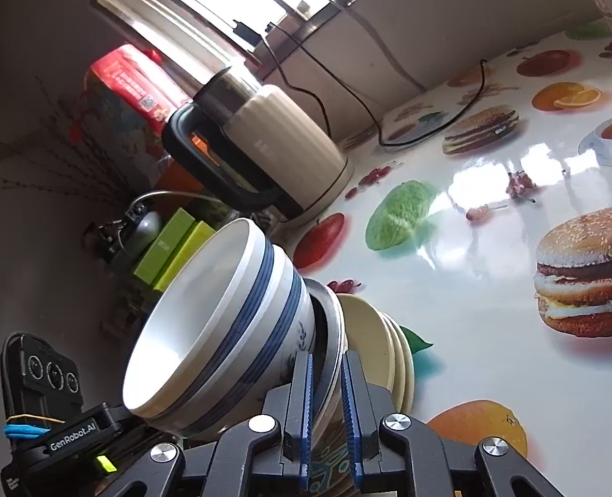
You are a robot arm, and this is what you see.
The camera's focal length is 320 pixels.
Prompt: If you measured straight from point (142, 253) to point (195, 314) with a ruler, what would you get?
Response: 43.5 centimeters

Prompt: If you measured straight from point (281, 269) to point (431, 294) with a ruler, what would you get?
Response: 11.9 centimeters

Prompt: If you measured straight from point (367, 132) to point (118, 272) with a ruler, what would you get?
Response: 54.2 centimeters

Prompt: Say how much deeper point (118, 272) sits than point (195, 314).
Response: 36.7 centimeters

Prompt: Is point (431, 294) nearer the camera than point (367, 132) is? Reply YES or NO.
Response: YES

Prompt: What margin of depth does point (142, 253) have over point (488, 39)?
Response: 18.7 centimeters

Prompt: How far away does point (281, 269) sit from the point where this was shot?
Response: 13.2 centimeters

